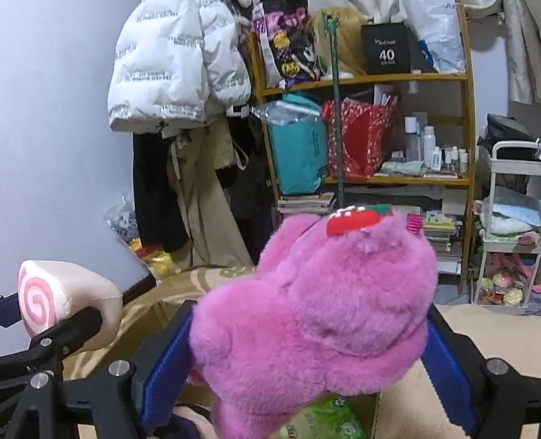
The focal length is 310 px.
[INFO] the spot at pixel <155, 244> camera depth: 111.6 centimeters
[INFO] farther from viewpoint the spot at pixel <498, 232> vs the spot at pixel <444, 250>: the spot at pixel <444, 250>
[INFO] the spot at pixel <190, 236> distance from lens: 117.6 centimeters
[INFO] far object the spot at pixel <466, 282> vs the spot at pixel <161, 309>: the spot at pixel <466, 282>
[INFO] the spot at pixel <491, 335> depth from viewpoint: 30.2 centimeters
